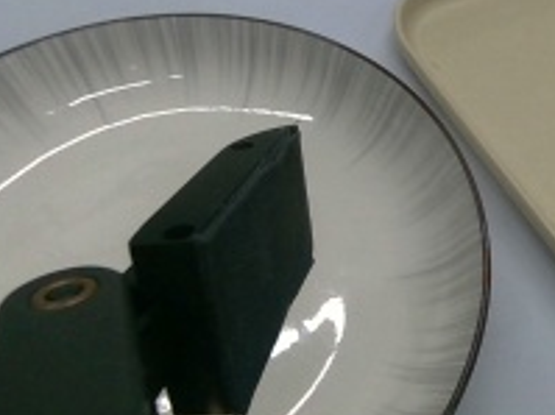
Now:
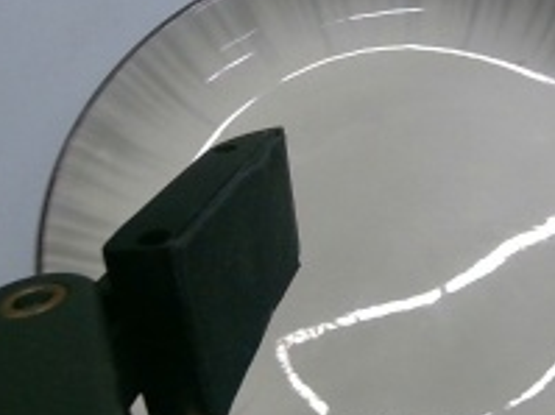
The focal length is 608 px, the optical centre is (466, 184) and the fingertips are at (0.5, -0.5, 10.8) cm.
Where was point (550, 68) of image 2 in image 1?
[326, 121]
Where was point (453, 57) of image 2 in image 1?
[233, 117]
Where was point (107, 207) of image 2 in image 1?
out of view
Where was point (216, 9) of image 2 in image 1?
out of view
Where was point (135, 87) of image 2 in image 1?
out of view
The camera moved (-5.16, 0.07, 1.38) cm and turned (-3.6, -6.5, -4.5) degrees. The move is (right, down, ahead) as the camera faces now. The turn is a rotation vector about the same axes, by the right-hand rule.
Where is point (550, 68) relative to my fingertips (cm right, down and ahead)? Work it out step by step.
Same point in image 1: (326, 121)
Lens distortion: small
Corrected for the turn = (326, 121) rotated by (3.6, 6.5, 4.5) degrees = (403, 76)
Disparity in x = 403 - 550 = -147 px
Pixels from centre = 403 - 466 = -63 px
Depth = (focal length * move right - pixels from centre * move ahead) / disparity = (608 * (-5.16) - (-63) * 1.38) / (-147) = (-3137.28 - (-86.94)) / (-147) = -3050.34 / (-147) = 20.8 cm
Right of the camera = (x - centre x) * depth / focal length = (550 - 466) * 20.8 / 608 = 2.9 cm
Down from the camera = (y - centre y) * depth / focal length = (68 - 184) * 20.8 / 608 = -4.0 cm
From the fingertips = (right, down, depth) - fingertips = (2.9, -4.0, 20.8) - (0.5, -0.5, 10.8) = (2.4, -3.5, 10.0) cm
Would closing now pinch that exact spot? no
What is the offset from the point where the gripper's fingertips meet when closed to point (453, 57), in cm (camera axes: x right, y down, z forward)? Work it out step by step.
Same point in image 1: (233, 117)
Lens distortion: small
Corrected for the turn = (233, 117) rotated by (3.6, 6.5, 4.5) degrees = (314, 66)
Disparity in x = 314 - 453 = -139 px
Pixels from centre = 314 - 466 = -152 px
Depth = (focal length * move right - pixels from centre * move ahead) / disparity = (608 * (-5.16) - (-152) * 1.38) / (-139) = (-3137.28 - (-209.76)) / (-139) = -2927.52 / (-139) = 21.1 cm
Right of the camera = (x - centre x) * depth / focal length = (453 - 466) * 21.1 / 608 = -0.5 cm
Down from the camera = (y - centre y) * depth / focal length = (57 - 184) * 21.1 / 608 = -4.4 cm
From the fingertips = (right, down, depth) - fingertips = (-0.5, -4.4, 21.1) - (0.5, -0.5, 10.8) = (-1.0, -3.9, 10.3) cm
Would closing now pinch that exact spot? no
